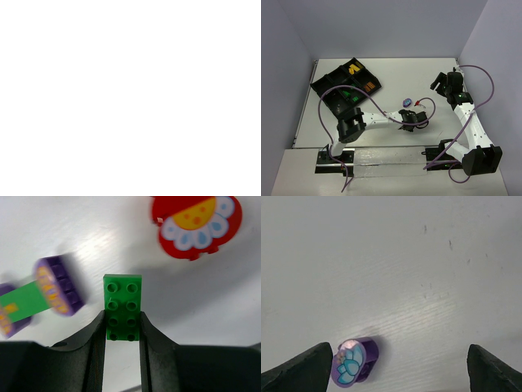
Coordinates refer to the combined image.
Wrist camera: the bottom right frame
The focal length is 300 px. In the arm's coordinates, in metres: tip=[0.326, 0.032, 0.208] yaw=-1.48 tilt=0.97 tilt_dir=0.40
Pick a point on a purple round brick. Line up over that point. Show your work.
Purple round brick: at (355, 361)
Going straight down, the gripper lands at: (479, 335)
Error right in the picture ≈ -0.138 m
Error up in the picture ≈ -0.032 m
Picture right, in the arm's axes = (cos(yaw), sin(yaw)) = (cos(-1.48), sin(-1.48)) = (0.091, -0.996)
Picture up, in the arm's axes = (-sin(yaw), cos(yaw)) = (0.996, 0.091)
Move = error right × picture right + error up × picture up = -0.138 × (0.091, -0.996) + (-0.032) × (0.996, 0.091) = (-0.044, 0.135) m
Goal = tip + move = (0.326, 0.032) + (-0.044, 0.135) = (0.282, 0.167) m
Length of the move = √((-0.044)² + 0.135²) = 0.142 m
Lined up before moving (within 0.02 m)? 0.142 ≥ 0.02, so no
